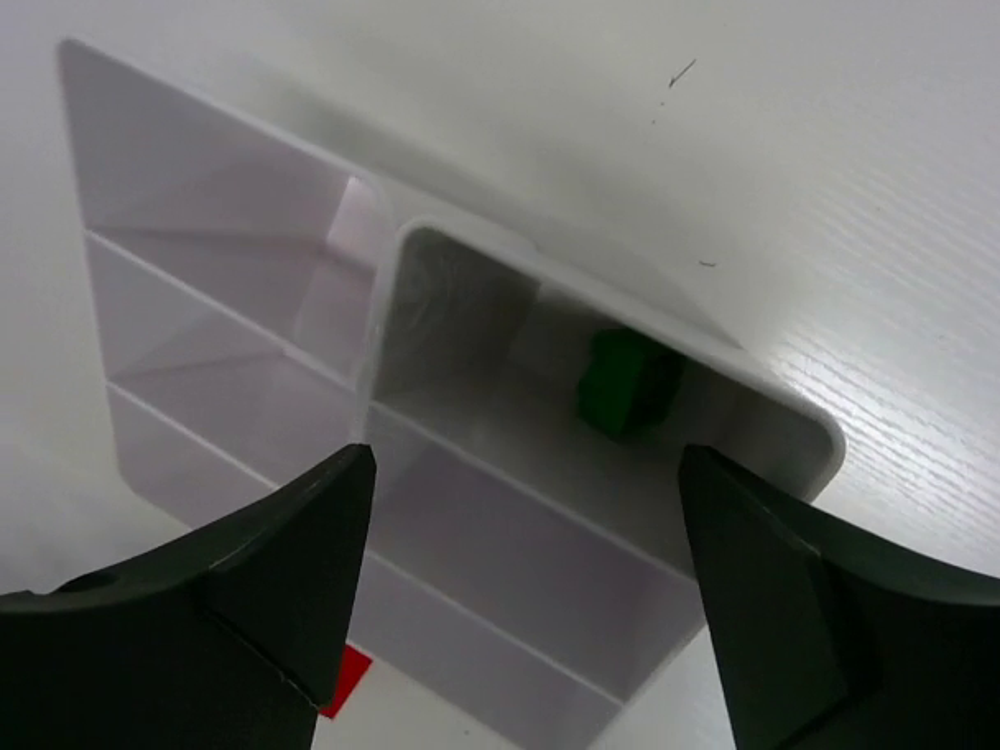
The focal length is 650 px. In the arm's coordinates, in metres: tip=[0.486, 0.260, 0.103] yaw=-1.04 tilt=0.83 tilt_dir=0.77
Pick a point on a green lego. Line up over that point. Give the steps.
Green lego: at (627, 388)
Going straight down, the gripper lands at: (584, 412)
Error right in the image ~ 0.016 m
Error up in the image ~ 0.009 m
Image right, in the arm's axes = (cos(yaw), sin(yaw)) = (cos(-1.04), sin(-1.04)) = (0.506, -0.862)
Image up, in the arm's axes = (-sin(yaw), cos(yaw)) = (0.862, 0.506)
Move = error right * image right + error up * image up = 0.016 * (0.506, -0.862) + 0.009 * (0.862, 0.506) = (0.016, -0.009) m
Goal = tip + move = (0.486, 0.260) + (0.016, -0.009) = (0.502, 0.251) m
Distance to move = sqrt(0.016**2 + (-0.009)**2) = 0.018 m
Lined up before moving (within 0.02 m)? 0.018 < 0.02, so yes
